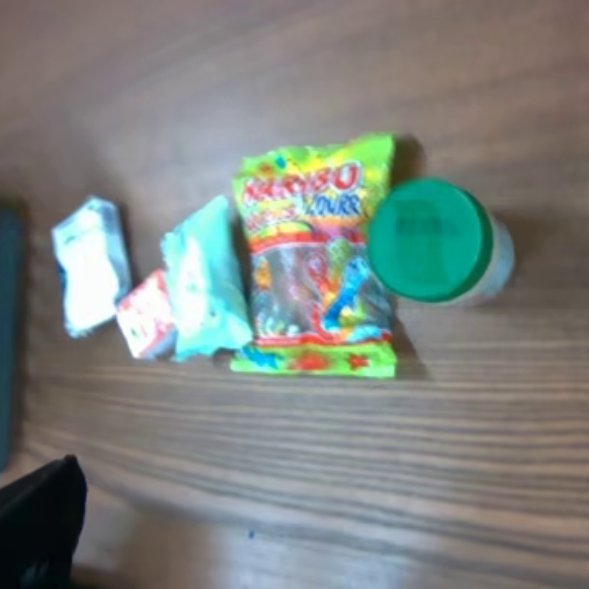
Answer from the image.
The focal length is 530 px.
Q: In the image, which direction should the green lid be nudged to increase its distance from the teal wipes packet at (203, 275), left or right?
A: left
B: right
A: B
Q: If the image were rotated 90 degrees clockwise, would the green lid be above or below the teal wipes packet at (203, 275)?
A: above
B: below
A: B
